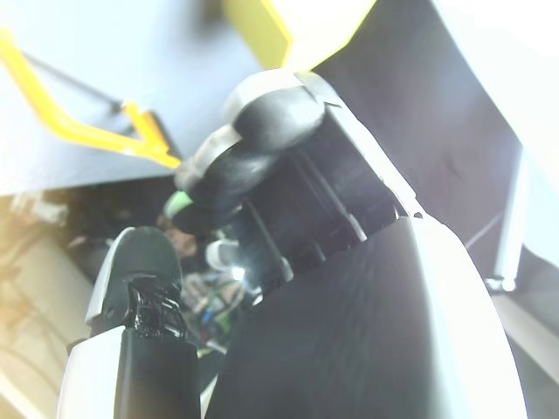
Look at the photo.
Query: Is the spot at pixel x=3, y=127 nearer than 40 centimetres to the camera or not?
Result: yep
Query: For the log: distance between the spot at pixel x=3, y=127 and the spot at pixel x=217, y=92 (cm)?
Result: around 31.3 centimetres
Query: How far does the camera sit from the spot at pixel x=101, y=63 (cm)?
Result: around 26.2 centimetres
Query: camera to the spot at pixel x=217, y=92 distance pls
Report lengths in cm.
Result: around 49.7 centimetres
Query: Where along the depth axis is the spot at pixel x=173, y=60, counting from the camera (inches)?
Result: around 13.1 inches
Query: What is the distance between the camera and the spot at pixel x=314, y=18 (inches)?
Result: around 10.2 inches
